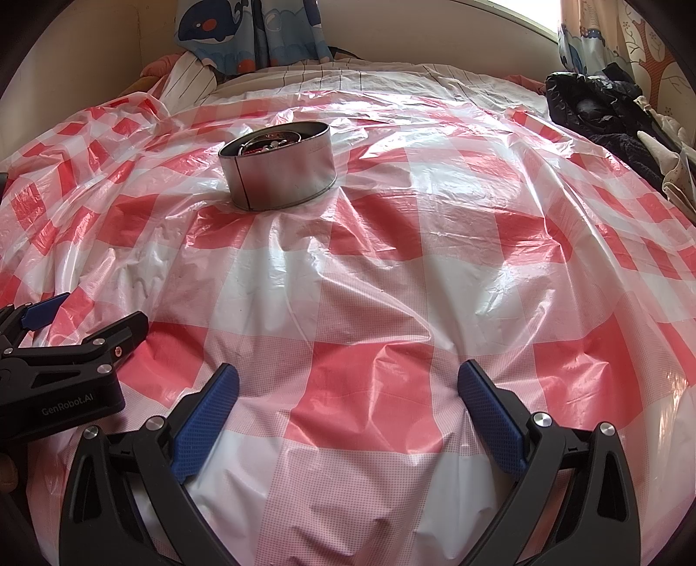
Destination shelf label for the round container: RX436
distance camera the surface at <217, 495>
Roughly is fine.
7 centimeters
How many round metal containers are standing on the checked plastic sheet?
Just one
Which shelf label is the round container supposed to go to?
RX436
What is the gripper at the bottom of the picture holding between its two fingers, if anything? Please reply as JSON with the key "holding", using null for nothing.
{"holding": null}
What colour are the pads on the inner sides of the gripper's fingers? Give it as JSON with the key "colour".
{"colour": "blue"}
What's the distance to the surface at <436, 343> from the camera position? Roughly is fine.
11 centimeters
